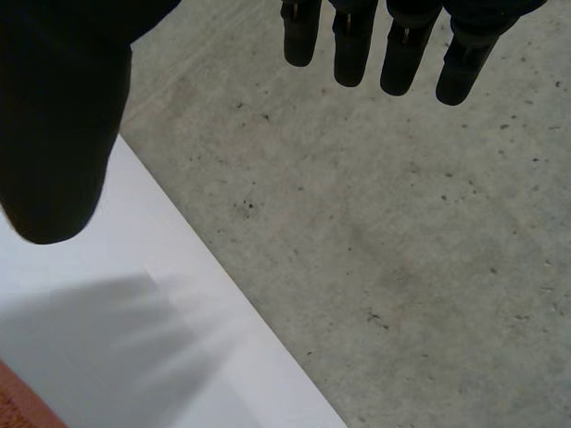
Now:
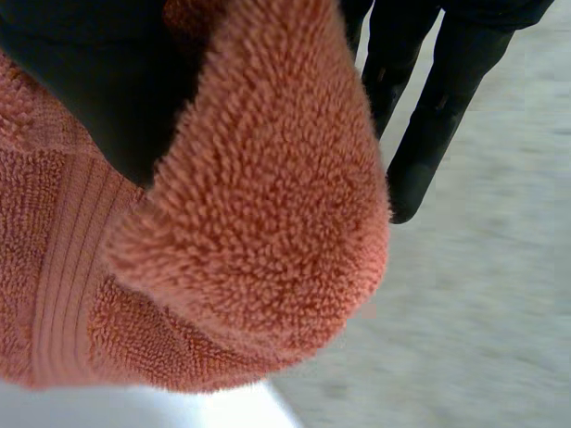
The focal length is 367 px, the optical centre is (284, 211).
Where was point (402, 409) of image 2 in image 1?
[316, 226]
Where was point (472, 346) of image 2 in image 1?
[396, 162]
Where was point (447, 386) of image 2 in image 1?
[365, 203]
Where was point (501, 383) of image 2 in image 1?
[420, 198]
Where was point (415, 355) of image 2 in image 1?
[336, 171]
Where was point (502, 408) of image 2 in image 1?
[418, 222]
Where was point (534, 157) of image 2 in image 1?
out of view
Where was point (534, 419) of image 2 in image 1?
[447, 231]
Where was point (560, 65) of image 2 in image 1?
out of view
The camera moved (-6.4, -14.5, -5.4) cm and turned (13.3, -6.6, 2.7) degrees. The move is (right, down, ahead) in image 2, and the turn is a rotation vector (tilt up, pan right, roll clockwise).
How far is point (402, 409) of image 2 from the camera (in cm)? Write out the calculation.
Same point in image 1: (316, 226)
Lens distortion: small
With the camera's turn undone = (316, 226) rotated by (-13.3, 6.6, -2.7) degrees = (364, 312)
Disparity in y = 312 - 409 = -97 px
Pixels from centre = 312 - 211 = 101 px
Depth = (focal length · move down - pixels from centre · move ahead) / disparity = (367 · (-14.5) - 101 · (-5.4)) / (-97) = (-5321.5 - (-545.4)) / (-97) = -4776.1 / (-97) = 49.2 cm
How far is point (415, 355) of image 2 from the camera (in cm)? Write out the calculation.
Same point in image 1: (336, 171)
Lens distortion: small
With the camera's turn undone = (336, 171) rotated by (-13.3, 6.6, -2.7) degrees = (380, 253)
Disparity in y = 253 - 355 = -102 px
Pixels from centre = 253 - 211 = 42 px
Depth = (focal length · move down - pixels from centre · move ahead) / disparity = (367 · (-14.5) - 42 · (-5.4)) / (-102) = (-5321.5 - (-226.8)) / (-102) = -5094.7 / (-102) = 49.9 cm
